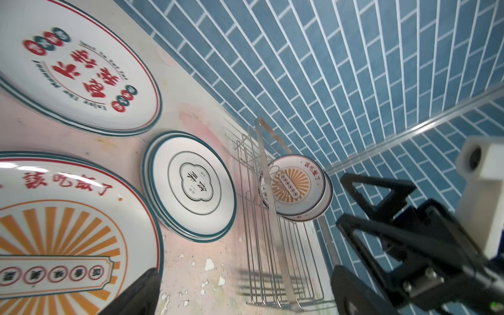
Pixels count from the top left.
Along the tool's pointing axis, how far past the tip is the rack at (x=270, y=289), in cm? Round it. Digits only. 18
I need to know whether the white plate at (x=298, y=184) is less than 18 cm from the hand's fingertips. no
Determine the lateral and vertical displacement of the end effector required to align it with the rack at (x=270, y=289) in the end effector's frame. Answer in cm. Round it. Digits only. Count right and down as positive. (6, 31)
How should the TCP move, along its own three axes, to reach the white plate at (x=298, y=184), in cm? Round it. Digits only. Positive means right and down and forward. (15, 16, 36)
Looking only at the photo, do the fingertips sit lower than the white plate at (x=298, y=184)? yes
